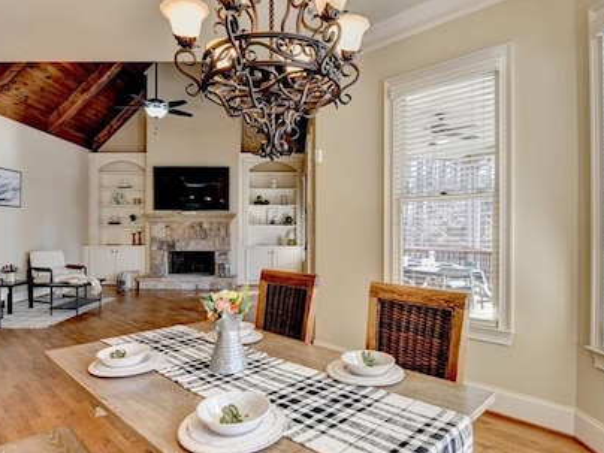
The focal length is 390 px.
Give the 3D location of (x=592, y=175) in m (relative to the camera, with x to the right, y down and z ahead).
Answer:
(1.56, -0.27, 2.04)

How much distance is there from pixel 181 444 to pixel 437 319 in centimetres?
104

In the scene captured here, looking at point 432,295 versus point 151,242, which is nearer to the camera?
point 432,295

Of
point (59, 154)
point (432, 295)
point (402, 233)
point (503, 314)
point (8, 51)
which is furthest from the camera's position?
point (59, 154)

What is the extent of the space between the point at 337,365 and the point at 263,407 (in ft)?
1.53

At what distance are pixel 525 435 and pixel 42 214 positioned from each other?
25.4ft

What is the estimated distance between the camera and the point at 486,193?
252 centimetres

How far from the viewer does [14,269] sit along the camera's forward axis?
5.70 m

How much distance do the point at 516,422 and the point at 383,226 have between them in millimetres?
1565

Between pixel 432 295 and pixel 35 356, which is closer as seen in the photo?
pixel 432 295

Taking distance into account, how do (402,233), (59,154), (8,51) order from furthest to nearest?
(59,154) > (8,51) > (402,233)

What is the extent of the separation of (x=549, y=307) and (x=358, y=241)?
1447mm

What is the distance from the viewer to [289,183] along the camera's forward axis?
28.4 feet

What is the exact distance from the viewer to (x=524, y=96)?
2.36m

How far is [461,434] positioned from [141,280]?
7.77 meters

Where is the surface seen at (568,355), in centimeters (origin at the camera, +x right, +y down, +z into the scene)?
(155, 75, 219)

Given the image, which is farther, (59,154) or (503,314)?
(59,154)

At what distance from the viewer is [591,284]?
2.05m

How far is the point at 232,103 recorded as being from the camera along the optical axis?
186 centimetres

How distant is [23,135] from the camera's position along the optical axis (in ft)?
21.9

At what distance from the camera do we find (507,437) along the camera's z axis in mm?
2197

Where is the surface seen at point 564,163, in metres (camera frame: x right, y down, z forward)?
(1.52, -0.36, 2.21)

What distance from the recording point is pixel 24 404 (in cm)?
279
